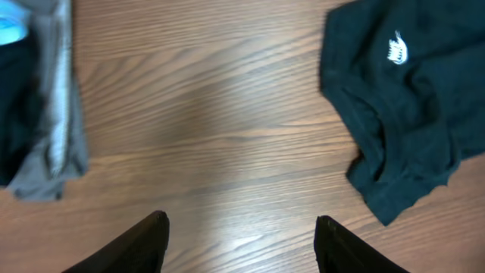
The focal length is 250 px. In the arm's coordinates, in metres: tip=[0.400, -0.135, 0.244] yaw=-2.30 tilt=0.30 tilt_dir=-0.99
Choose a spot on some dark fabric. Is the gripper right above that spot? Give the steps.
Dark fabric: pixel (410, 105)
Spot straight below the gripper: (228, 132)
Offset right in the picture ≈ 0.242 m
Offset up in the picture ≈ 0.041 m
Picture right, in the arm's axes = (cos(yaw), sin(yaw)) = (cos(-2.30), sin(-2.30)) = (-0.666, -0.746)
Picture up, in the arm's axes = (-sin(yaw), cos(yaw)) = (0.746, -0.666)
Move = offset right × picture right + offset up × picture up = 0.242 × (-0.666, -0.746) + 0.041 × (0.746, -0.666) = (-0.131, -0.208) m
New position = tip + move = (0.400, -0.135) + (-0.131, -0.208) = (0.269, -0.343) m
Length of the move = √((-0.131)² + (-0.208)²) = 0.246 m
Lined up (within 0.02 m)? 0.246 ≥ 0.02, so no
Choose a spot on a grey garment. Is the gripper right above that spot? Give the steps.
Grey garment: pixel (54, 164)
Spot straight below the gripper: (228, 132)
Offset right in the picture ≈ -0.214 m
Offset up in the picture ≈ -0.035 m
Picture right, in the arm's axes = (cos(yaw), sin(yaw)) = (cos(-2.30), sin(-2.30)) = (-0.666, -0.746)
Picture up, in the arm's axes = (-sin(yaw), cos(yaw)) = (0.746, -0.666)
Move = offset right × picture right + offset up × picture up = -0.214 × (-0.666, -0.746) + (-0.035) × (0.746, -0.666) = (0.116, 0.183) m
New position = tip + move = (0.400, -0.135) + (0.116, 0.183) = (0.516, 0.048) m
Length of the move = √(0.116² + 0.183²) = 0.217 m
Lined up (within 0.02 m)? 0.217 ≥ 0.02, so no
